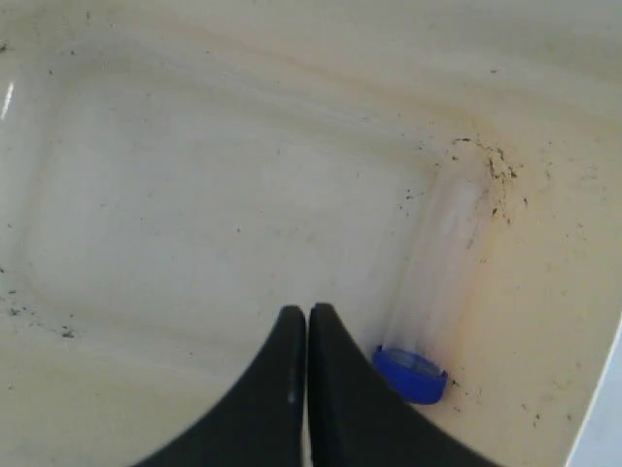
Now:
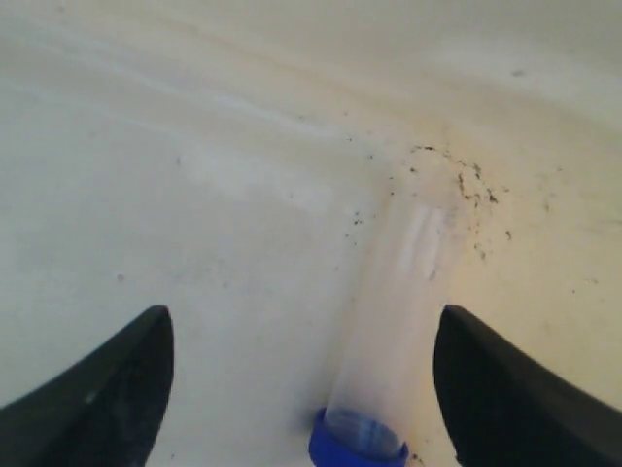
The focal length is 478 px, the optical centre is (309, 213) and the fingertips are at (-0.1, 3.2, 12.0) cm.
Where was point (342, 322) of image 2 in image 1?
[396, 276]
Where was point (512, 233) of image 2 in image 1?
[528, 200]
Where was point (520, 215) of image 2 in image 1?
[532, 184]
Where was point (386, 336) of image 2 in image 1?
[429, 288]
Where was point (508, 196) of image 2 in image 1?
[523, 170]
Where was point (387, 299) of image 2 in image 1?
[432, 258]
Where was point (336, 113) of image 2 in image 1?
[392, 114]
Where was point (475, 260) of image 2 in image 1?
[503, 225]
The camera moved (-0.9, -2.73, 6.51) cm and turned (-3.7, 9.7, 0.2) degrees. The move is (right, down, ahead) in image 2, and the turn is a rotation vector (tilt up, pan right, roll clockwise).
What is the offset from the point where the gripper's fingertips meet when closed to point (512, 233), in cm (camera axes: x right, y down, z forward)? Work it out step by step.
Same point in image 1: (528, 200)
Lens distortion: small
With the camera's turn undone = (528, 200) rotated by (3.7, -9.7, -0.2) degrees = (437, 170)
Disparity in x = 437 − 512 = -75 px
Pixels from centre = 437 − 309 = 128 px
Depth = (focal length × move right − pixels from centre × move ahead) ÷ disparity = (478 × (-0.9) − 128 × 6.51) ÷ (-75) = (-430.2 − 833.28) ÷ (-75) = -1263.48 ÷ (-75) = 16.8 cm
Right of the camera = (x − centre x) × depth ÷ focal length = (512 − 309) × 16.8 ÷ 478 = 7.1 cm
Down from the camera = (y − centre y) × depth ÷ focal length = (233 − 213) × 16.8 ÷ 478 = 0.7 cm
Offset = (right, down, depth) − fingertips = (7.1, 0.7, 16.8) − (-0.1, 3.2, 12.0) = (7.2, -2.5, 4.8) cm
Between the fingers? no
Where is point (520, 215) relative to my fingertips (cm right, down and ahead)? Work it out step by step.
Same point in image 1: (532, 184)
Lens distortion: small
With the camera's turn undone = (532, 184) rotated by (3.7, -9.7, -0.2) degrees = (441, 155)
Disparity in x = 441 − 520 = -79 px
Pixels from centre = 441 − 309 = 132 px
Depth = (focal length × move right − pixels from centre × move ahead) ÷ disparity = (478 × (-0.9) − 132 × 6.51) ÷ (-79) = (-430.2 − 859.32) ÷ (-79) = -1289.52 ÷ (-79) = 16.3 cm
Right of the camera = (x − centre x) × depth ÷ focal length = (520 − 309) × 16.3 ÷ 478 = 7.2 cm
Down from the camera = (y − centre y) × depth ÷ focal length = (215 − 213) × 16.3 ÷ 478 = 0.1 cm
Offset = (right, down, depth) − fingertips = (7.2, 0.1, 16.3) − (-0.1, 3.2, 12.0) = (7.3, -3.1, 4.3) cm
Between the fingers? no
